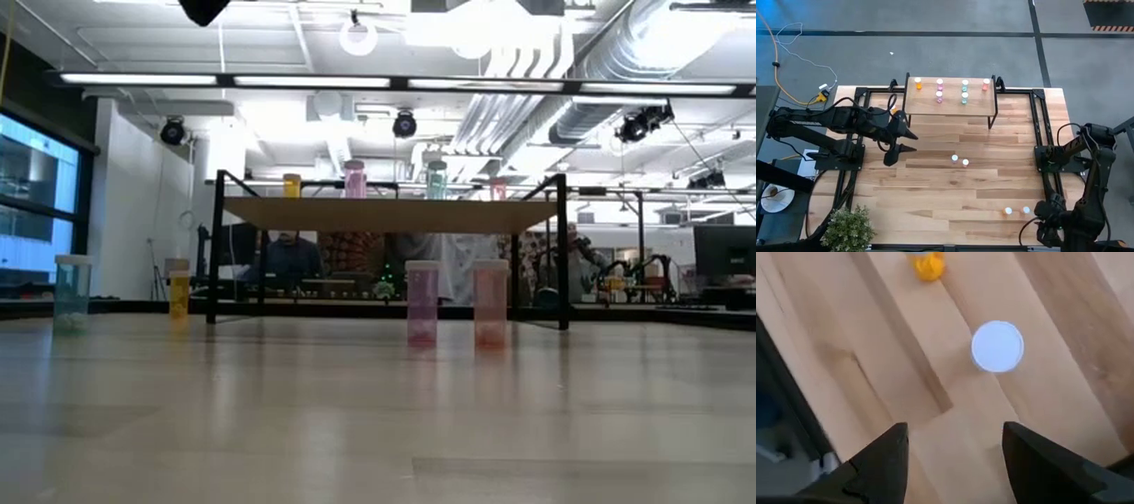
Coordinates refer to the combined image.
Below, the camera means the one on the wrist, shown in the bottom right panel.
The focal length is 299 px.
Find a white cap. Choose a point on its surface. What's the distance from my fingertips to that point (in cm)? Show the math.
Where the fingertips would meet: pixel (961, 433), depth ≈ 10.9 cm
White cap: pixel (997, 347), depth ≈ 14.8 cm
Forward = object depth - fingertip depth = 14.8 - 10.9 = 3.9 cm
Right of the fingertips ≈ 2.2 cm
Down from the fingertips ≈ -3.6 cm
Total distance = √(forward² + right² + down²) = √(3.9² + 2.2² + (-3.6)²) = 5.7 cm
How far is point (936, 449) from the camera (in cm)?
21.6
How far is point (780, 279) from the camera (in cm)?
22.1
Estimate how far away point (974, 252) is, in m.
0.21
